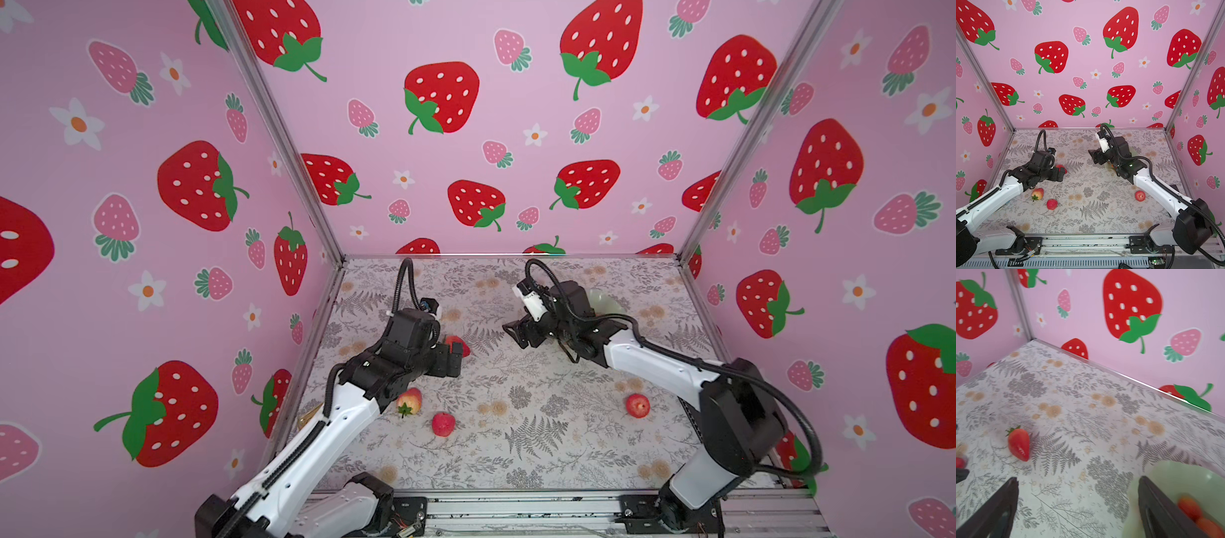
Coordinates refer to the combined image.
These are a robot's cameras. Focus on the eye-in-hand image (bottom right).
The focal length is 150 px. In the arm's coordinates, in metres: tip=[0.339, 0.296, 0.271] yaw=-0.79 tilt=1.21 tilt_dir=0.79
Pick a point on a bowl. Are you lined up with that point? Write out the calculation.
Bowl: at (1214, 487)
Spot straight below the gripper: (1083, 527)
Offset right in the image ≈ 0.236 m
Offset up in the image ≈ 0.044 m
Image right, in the arm's axes = (cos(yaw), sin(yaw)) = (cos(-0.79), sin(-0.79)) = (0.704, -0.710)
Image up, in the arm's axes = (-sin(yaw), cos(yaw)) = (0.710, 0.704)
Move = offset right * image right + offset up * image up = 0.236 * (0.704, -0.710) + 0.044 * (0.710, 0.704) = (0.197, -0.137) m
Goal = tip + move = (0.339, 0.296) + (0.197, -0.137) = (0.536, 0.159) m
Length of the move = sqrt(0.197^2 + (-0.137)^2) = 0.240 m
Lined up (within 0.02 m)? 0.240 >= 0.02, so no
